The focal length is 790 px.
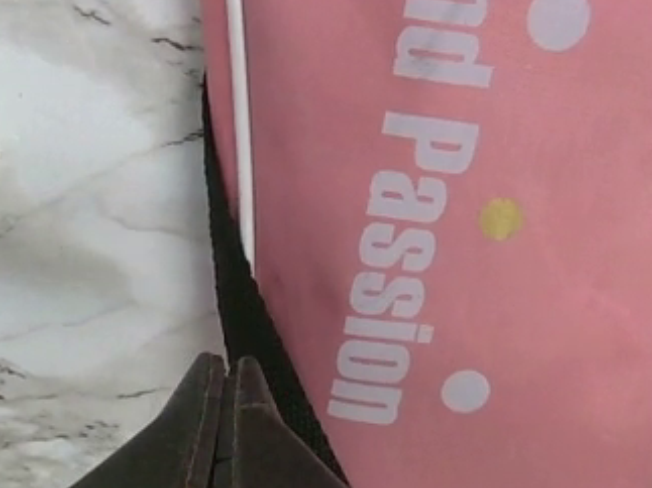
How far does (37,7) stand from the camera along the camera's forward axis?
0.528ft

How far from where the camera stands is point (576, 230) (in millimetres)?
163

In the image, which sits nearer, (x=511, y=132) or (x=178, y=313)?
(x=511, y=132)

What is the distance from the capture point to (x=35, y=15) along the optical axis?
0.162m

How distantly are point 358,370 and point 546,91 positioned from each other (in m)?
0.067

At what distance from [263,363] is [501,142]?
2.68 inches

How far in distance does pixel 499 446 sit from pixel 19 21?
138mm

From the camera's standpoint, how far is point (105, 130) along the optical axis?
0.569 feet

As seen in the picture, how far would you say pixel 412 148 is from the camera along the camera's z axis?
6.11 inches

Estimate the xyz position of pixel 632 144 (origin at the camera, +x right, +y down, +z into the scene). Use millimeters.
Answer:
(59, -19, 159)

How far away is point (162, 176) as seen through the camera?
180 millimetres

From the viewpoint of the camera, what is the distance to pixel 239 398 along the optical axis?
0.385 feet

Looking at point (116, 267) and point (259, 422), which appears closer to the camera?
point (259, 422)

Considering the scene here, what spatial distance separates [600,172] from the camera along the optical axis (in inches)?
6.29

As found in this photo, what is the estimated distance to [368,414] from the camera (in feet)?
0.565

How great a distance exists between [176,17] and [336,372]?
83 mm

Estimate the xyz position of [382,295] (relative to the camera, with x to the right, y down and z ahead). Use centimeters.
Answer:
(1.1, 1.1, 16.4)

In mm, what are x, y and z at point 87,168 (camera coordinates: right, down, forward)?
(-54, -17, 175)

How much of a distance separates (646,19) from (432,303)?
0.067 m

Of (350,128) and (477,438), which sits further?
(477,438)

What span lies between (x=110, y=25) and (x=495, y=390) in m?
0.113

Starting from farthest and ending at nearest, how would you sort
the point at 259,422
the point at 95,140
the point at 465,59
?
1. the point at 95,140
2. the point at 465,59
3. the point at 259,422

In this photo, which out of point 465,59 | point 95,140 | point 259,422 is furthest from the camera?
point 95,140
